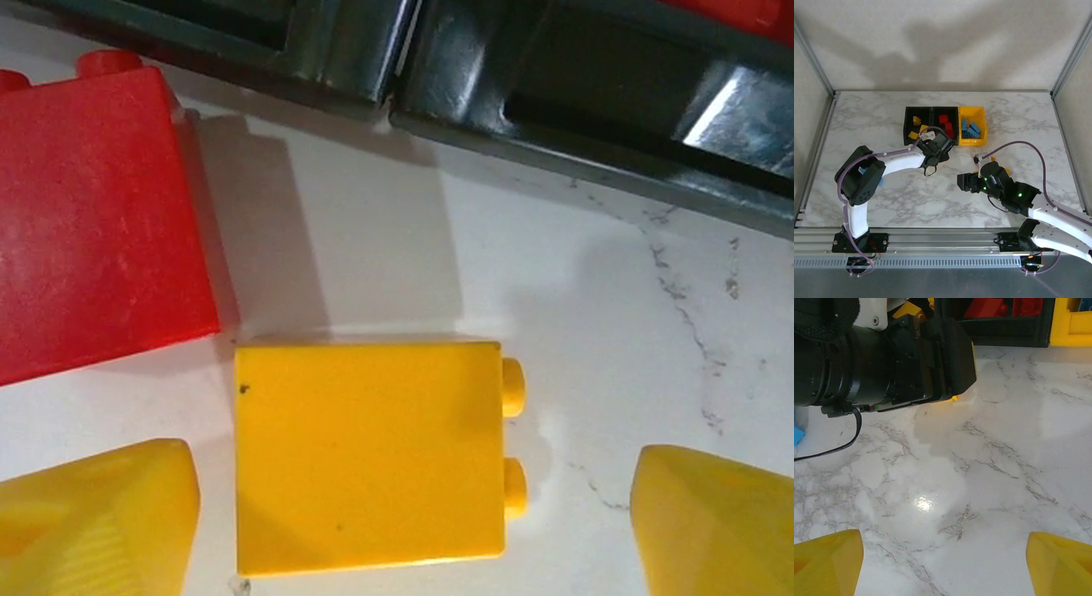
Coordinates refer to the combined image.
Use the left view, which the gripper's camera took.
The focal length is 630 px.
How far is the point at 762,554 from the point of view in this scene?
0.203ft

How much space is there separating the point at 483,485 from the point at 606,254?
0.196ft

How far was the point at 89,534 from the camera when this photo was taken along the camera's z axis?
6.8 centimetres

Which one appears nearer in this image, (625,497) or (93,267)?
(93,267)

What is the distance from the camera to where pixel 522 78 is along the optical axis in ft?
0.289

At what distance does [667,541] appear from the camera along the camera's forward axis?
0.083 m

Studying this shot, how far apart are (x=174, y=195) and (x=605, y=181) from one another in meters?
0.066

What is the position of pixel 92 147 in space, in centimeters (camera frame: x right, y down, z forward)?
(-4.1, -2.0, 8.5)

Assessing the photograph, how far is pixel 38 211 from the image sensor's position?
0.084 m

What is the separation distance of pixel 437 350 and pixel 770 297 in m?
0.087

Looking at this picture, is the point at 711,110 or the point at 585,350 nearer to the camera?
the point at 711,110

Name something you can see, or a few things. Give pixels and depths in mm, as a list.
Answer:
- loose red brick [65,228]: 84 mm
- loose yellow brick [370,451]: 90 mm

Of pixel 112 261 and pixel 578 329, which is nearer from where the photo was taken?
pixel 112 261

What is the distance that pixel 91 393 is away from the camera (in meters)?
0.114

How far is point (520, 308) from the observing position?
0.126 meters

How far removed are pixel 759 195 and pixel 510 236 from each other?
0.044m

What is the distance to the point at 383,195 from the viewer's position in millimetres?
122

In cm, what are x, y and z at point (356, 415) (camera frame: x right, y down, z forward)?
(-0.6, 1.7, 9.0)
